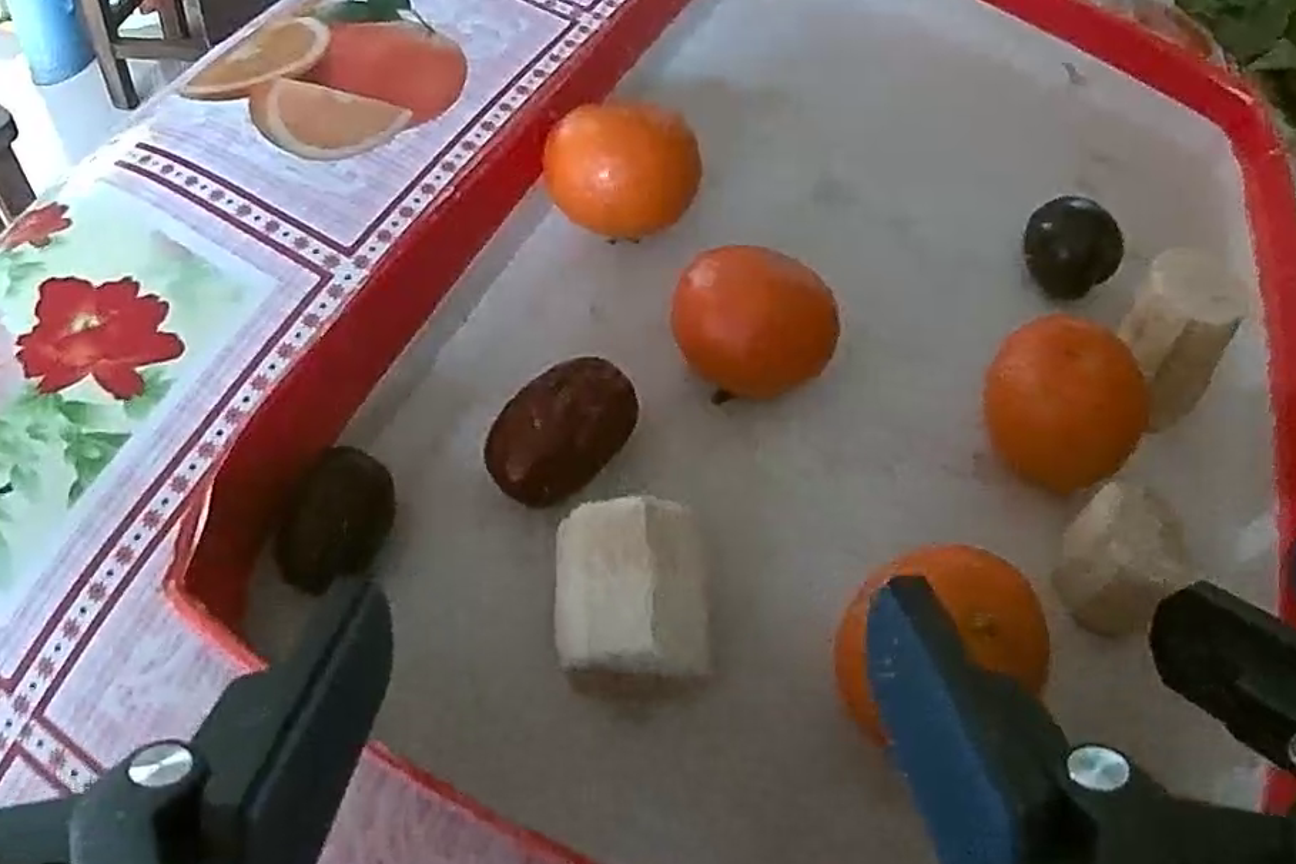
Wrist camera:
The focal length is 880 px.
Q: True or false: from the camera, it is false that the darker fruit at [337, 521] is left of the pale block at [636, 595]?
A: false
Q: To keep a tool well away from the brown date, on which side of the darker fruit at [337, 521] should it wait, left or right in the image?
A: left
